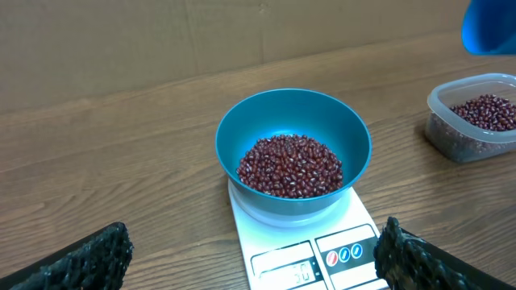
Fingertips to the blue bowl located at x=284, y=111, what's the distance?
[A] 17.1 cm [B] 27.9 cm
[B]
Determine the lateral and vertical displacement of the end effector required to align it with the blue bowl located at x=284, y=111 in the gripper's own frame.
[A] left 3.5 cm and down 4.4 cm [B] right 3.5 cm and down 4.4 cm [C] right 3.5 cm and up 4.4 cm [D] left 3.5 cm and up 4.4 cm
[B]
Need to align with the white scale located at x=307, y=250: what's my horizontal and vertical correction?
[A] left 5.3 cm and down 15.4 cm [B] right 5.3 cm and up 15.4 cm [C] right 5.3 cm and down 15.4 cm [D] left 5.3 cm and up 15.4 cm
[C]
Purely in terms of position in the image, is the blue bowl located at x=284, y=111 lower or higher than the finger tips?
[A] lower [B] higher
[B]
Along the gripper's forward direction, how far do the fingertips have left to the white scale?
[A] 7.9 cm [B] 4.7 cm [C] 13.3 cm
[C]
